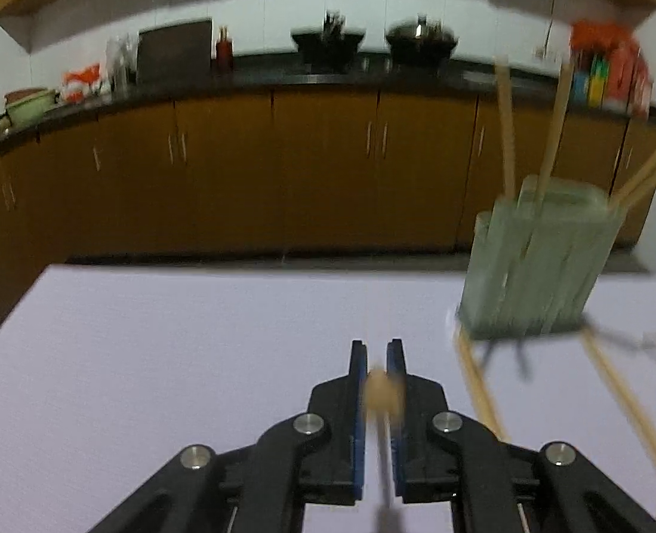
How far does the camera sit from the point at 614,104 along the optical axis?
51.45 inches

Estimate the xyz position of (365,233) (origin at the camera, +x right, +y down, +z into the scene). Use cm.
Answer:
(15.7, -13.8, 152.9)

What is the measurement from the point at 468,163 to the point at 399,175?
0.291 meters

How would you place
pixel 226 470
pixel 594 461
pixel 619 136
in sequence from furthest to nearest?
pixel 619 136
pixel 594 461
pixel 226 470

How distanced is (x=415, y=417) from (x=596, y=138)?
1.746m

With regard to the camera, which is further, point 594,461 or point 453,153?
point 453,153

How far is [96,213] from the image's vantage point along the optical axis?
144.5 centimetres

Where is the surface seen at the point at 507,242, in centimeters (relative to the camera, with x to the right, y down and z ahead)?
(14.3, -2.0, 26.6)

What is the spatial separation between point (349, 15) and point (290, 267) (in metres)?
1.252

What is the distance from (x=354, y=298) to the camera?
0.394m

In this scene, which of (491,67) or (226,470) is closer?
(226,470)

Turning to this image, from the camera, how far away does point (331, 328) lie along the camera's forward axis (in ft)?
1.171

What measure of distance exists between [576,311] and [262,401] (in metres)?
0.321

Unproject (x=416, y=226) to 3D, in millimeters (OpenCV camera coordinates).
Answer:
(374, -170, 1509)

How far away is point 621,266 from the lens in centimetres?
146.5

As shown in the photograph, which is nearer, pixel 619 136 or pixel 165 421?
pixel 165 421

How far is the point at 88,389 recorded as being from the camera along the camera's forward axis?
0.284 m

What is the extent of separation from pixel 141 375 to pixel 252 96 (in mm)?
1154

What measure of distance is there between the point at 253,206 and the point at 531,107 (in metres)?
1.197

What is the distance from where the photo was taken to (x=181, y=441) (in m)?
0.251

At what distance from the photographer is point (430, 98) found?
121.0cm

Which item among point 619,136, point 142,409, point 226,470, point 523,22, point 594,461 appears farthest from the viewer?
point 523,22

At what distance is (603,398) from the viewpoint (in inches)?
10.05
